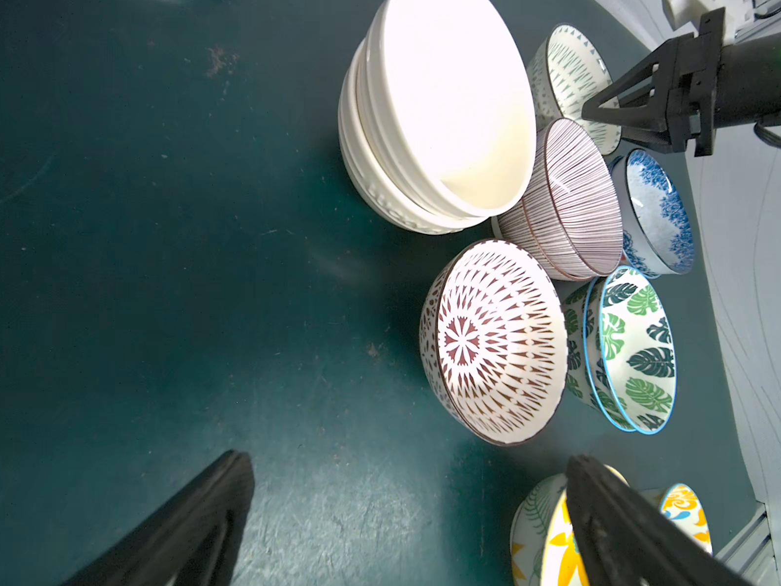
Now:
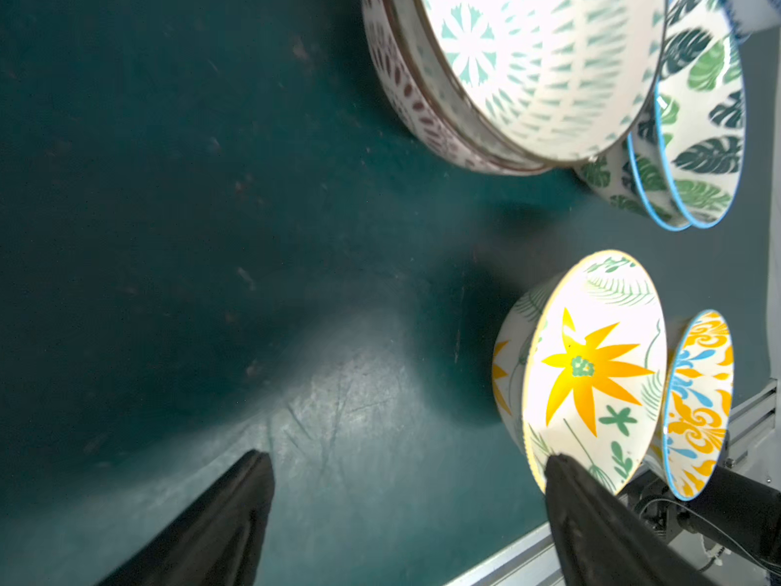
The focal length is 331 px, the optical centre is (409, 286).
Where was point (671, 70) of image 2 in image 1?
[615, 301]
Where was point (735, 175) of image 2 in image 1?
[672, 379]
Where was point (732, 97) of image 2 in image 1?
[660, 321]
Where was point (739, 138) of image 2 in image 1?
[670, 350]
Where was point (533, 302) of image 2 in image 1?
[539, 513]
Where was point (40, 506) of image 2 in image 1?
out of view
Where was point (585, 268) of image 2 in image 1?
hidden
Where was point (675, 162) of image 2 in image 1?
[629, 362]
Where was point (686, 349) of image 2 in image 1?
[667, 510]
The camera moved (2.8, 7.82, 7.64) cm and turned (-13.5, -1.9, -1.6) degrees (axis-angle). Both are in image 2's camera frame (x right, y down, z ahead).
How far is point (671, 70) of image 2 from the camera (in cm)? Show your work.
Match in image 1: (615, 301)
Lens distortion: small, but non-square pixels can throw off triangulation
Depth by eye ≈ 21.0 cm
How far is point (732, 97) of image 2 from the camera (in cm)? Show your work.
Match in image 1: (660, 321)
Lens distortion: small, but non-square pixels can throw off triangulation
Depth by eye ≈ 20.6 cm
